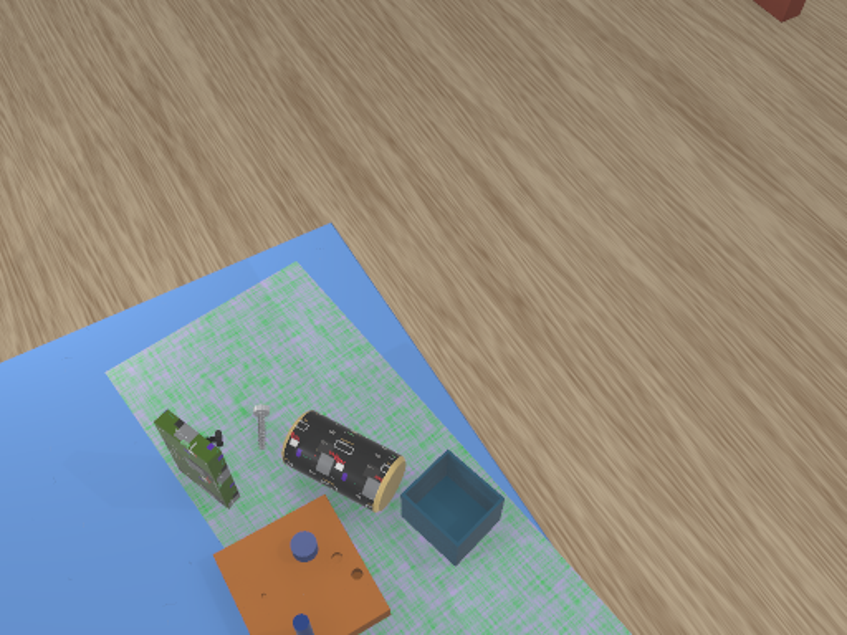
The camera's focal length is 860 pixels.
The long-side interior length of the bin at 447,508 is 0.07 m.
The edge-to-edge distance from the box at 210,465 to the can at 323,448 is 0.05 m.
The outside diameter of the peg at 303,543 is 0.03 m.
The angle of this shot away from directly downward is 34 degrees.
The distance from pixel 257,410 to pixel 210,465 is 0.14 m.
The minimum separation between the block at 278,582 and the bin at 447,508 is 0.06 m.
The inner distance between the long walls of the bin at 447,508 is 0.06 m.
